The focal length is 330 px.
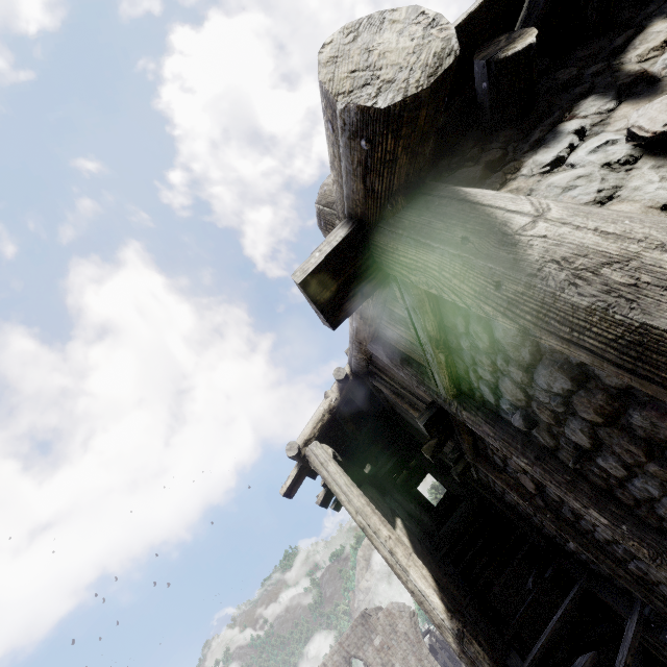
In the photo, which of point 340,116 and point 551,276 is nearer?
point 551,276

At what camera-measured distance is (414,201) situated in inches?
67.1

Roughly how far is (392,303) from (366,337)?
1.22 meters

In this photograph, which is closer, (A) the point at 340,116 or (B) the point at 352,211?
(A) the point at 340,116

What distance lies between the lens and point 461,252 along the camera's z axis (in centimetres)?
148

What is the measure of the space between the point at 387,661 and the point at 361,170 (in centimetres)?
3801

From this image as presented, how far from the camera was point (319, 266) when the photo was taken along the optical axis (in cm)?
182

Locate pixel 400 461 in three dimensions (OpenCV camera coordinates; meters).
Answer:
(2.17, 4.12, 10.75)

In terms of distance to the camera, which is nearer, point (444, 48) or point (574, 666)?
point (444, 48)

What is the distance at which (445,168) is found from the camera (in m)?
2.05

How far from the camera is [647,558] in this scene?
2.48 m

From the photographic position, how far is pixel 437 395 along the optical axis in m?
3.78

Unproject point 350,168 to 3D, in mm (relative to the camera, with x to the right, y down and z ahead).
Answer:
(80, -767, 1549)

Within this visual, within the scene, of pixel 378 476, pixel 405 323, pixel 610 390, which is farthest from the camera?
pixel 378 476

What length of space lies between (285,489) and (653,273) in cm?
750

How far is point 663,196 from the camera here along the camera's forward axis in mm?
1317

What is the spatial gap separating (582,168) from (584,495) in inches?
98.8

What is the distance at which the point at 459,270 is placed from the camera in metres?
1.52

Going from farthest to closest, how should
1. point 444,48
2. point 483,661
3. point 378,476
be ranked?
point 378,476, point 483,661, point 444,48

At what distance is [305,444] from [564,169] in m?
6.44

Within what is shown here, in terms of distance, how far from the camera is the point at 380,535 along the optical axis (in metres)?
5.49

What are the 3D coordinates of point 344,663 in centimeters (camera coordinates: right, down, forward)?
(93, 2800, 2831)

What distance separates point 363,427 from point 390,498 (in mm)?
2618
